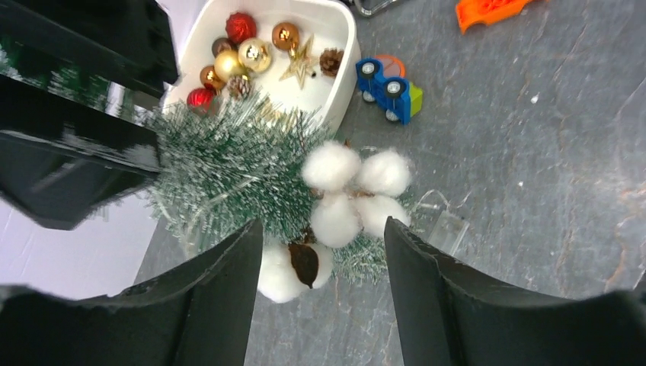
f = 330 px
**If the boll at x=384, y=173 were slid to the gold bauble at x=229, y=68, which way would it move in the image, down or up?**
up

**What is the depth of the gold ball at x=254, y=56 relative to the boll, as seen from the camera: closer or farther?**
farther

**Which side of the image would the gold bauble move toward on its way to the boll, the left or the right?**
right

